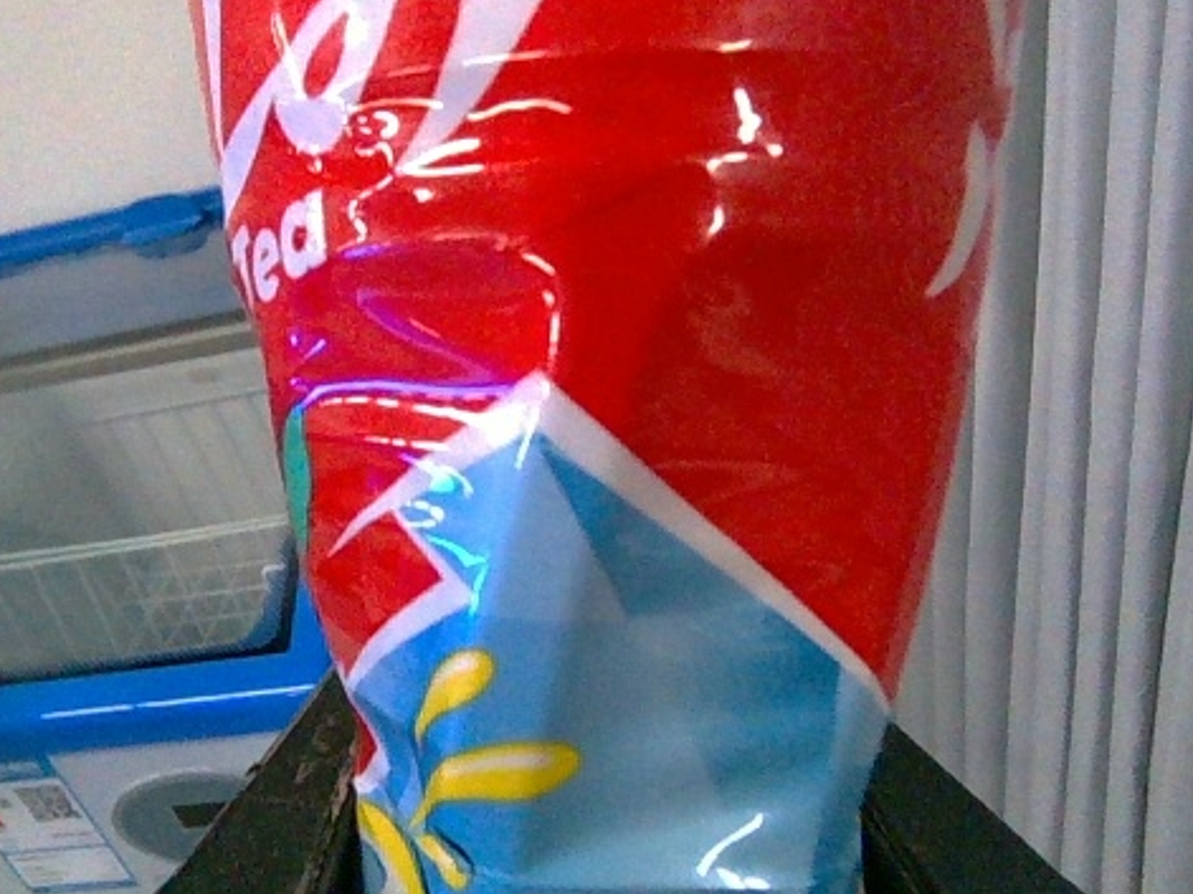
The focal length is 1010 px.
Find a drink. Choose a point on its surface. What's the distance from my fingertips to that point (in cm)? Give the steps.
Where the fingertips would meet: pixel (568, 656), depth ≈ 10.0 cm
Drink: pixel (616, 317), depth ≈ 6.0 cm
Forward = object depth - fingertip depth = 6.0 - 10.0 = -4.0 cm
Right of the fingertips ≈ 0.0 cm
Down from the fingertips ≈ -2.9 cm
Distance = √(forward² + right² + down²) = √((-4.0)² + 0.0² + (-2.9)²) = 4.9 cm
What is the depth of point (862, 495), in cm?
6.5
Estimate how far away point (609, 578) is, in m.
0.062
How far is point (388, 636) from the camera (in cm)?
6.7
